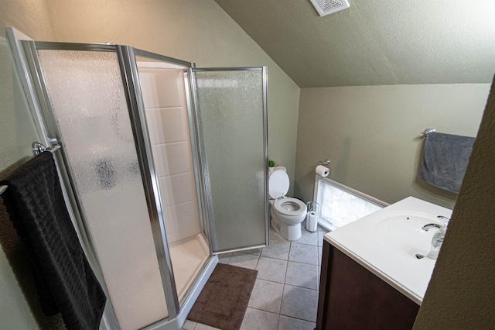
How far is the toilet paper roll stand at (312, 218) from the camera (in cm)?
260.5
